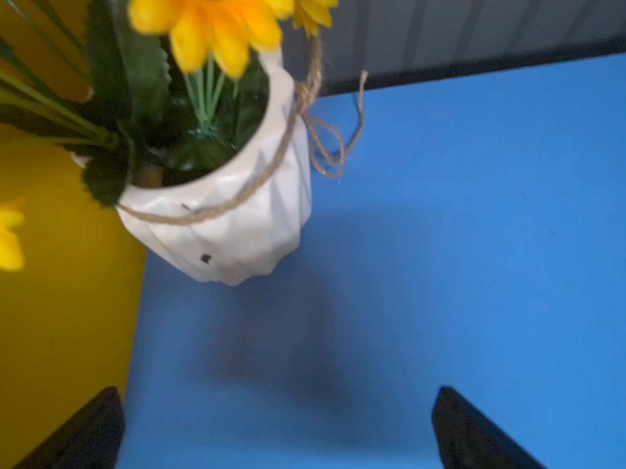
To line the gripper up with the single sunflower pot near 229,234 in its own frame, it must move 3.1 centimetres up.
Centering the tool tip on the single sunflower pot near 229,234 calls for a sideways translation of 1.7 centimetres left.
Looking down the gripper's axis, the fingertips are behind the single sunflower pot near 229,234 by 4.1 centimetres.
